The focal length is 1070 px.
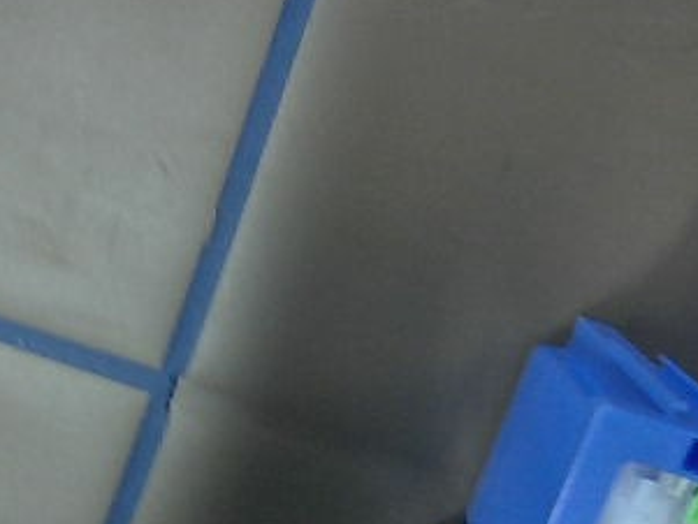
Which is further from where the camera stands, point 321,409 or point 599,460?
point 321,409

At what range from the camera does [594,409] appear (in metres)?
0.261

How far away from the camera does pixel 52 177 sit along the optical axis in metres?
0.376

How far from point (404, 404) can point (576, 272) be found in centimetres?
7.6

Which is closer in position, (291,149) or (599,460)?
(599,460)

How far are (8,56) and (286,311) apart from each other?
0.129 meters

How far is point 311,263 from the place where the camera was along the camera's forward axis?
37.8 centimetres

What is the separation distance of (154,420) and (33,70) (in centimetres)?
12.9

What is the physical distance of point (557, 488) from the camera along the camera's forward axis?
0.267 metres

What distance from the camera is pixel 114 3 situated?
0.367 metres

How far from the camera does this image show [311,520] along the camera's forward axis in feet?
1.285

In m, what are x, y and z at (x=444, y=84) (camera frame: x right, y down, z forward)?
(0.032, -0.059, 0.368)

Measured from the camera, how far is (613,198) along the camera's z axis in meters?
0.372

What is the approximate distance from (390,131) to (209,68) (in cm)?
6.5

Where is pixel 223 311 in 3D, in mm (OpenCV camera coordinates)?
(-45, 18, 381)

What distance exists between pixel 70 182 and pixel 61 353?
0.062m

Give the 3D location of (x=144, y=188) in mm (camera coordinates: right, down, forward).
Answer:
(-71, -25, 376)

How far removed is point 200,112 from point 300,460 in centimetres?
12.9

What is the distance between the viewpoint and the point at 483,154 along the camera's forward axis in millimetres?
371

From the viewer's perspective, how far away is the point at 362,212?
1.230ft

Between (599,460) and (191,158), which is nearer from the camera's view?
(599,460)
